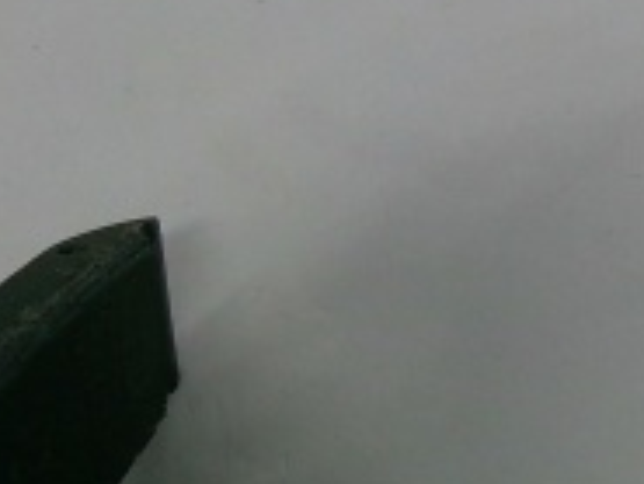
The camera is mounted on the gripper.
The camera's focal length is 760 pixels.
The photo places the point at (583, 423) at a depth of 0.09 m.
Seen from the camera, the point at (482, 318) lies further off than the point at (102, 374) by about 0.03 m.
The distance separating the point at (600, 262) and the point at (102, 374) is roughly 0.07 m.
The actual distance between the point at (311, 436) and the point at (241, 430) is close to 0.01 m.
